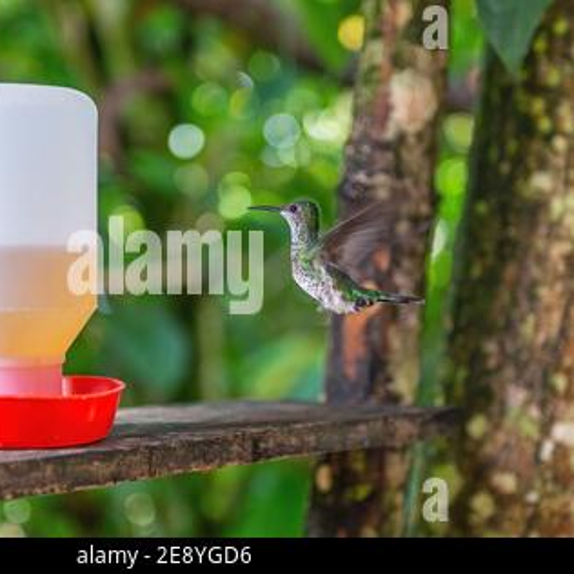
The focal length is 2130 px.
Tell me the distance from the viewpoint to the hummingbird near (335, 255). Answer in m.
approx. 1.22 meters
